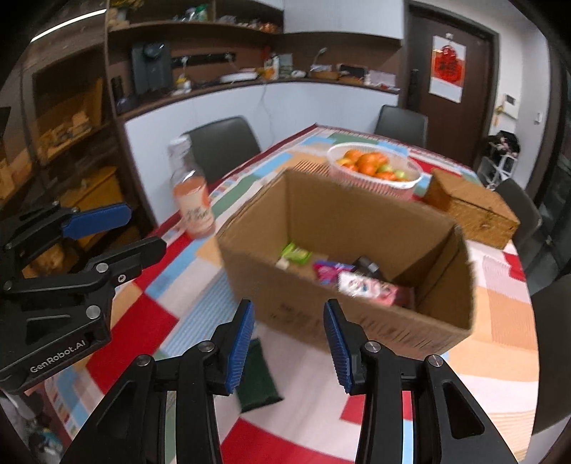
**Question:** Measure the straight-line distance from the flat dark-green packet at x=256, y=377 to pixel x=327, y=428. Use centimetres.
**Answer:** 10.4

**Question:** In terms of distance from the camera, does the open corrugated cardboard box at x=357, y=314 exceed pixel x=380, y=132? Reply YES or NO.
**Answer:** NO

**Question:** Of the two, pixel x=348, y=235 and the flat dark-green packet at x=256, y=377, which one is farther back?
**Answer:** pixel x=348, y=235

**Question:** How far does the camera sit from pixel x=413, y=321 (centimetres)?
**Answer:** 12.7

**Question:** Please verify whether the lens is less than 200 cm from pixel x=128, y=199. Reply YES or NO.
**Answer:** YES

